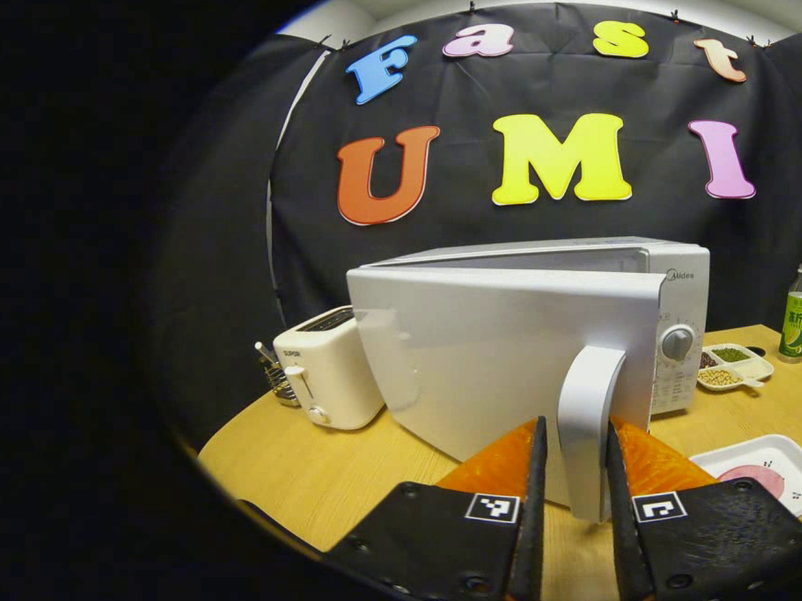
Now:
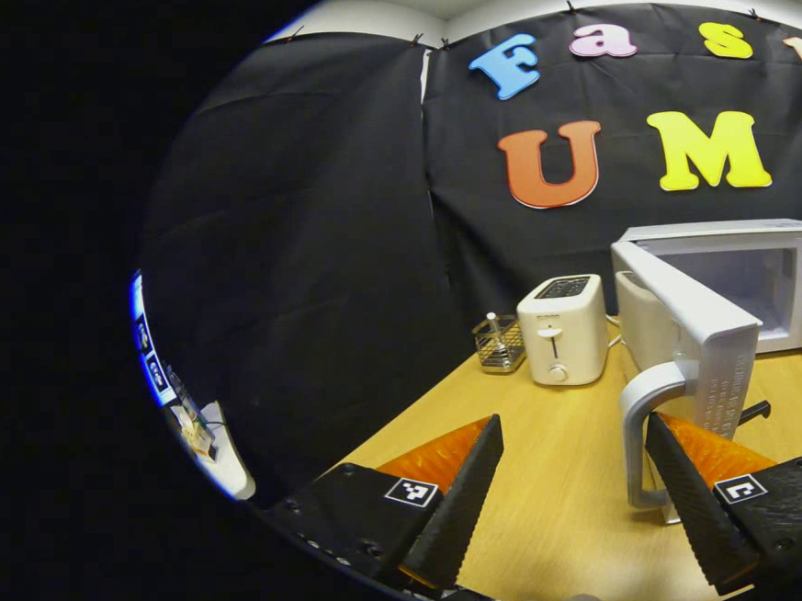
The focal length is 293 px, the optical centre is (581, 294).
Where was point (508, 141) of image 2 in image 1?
[347, 150]
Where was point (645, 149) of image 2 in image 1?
[484, 157]
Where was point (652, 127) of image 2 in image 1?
[497, 132]
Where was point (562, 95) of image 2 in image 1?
[415, 98]
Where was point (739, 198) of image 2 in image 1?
[588, 212]
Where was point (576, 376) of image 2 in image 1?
[336, 420]
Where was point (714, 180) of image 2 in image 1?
[558, 192]
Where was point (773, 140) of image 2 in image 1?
[644, 146]
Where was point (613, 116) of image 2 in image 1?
[458, 120]
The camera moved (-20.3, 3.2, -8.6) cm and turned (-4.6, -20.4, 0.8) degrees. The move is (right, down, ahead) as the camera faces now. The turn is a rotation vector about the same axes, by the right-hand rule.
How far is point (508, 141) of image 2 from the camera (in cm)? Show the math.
In image 1: (347, 150)
Lens distortion: too large to triangulate
Depth ≈ 74.4 cm
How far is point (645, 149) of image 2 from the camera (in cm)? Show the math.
In image 1: (484, 157)
Lens distortion: too large to triangulate
Depth ≈ 70.9 cm
